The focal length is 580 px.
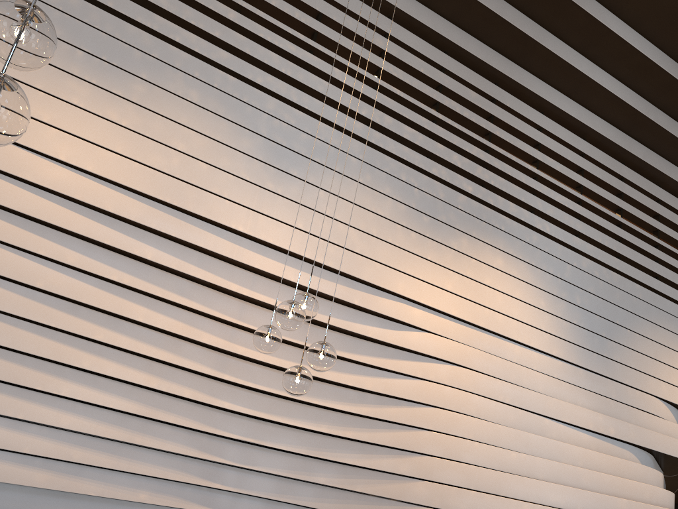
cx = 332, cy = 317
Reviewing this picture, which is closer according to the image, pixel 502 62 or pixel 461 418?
pixel 461 418

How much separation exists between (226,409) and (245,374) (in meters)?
0.30

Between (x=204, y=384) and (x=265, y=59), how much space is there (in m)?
2.31

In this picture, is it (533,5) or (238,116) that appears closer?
(238,116)

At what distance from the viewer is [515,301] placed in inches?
193

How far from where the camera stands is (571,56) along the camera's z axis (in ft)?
17.1

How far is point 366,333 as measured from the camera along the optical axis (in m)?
4.27

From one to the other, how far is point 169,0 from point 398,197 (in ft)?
6.78

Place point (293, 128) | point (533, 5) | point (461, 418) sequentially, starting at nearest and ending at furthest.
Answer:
point (293, 128), point (461, 418), point (533, 5)

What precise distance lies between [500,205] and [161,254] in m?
2.91

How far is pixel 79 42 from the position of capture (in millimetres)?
3502

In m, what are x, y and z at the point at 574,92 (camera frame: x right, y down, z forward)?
(2.29, -2.13, 5.53)

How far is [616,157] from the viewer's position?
19.8 ft

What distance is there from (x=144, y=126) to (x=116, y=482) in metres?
2.27

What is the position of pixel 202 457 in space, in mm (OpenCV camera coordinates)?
(-912, 981, 4099)

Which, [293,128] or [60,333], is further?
[293,128]

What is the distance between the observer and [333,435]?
175 inches

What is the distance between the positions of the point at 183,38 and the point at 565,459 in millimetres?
4224

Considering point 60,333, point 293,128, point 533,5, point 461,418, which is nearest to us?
point 60,333

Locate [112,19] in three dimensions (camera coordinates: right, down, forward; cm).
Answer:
(-136, -185, 362)

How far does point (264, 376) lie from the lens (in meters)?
4.16

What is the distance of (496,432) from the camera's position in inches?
178

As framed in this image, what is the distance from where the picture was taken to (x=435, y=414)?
4381 millimetres
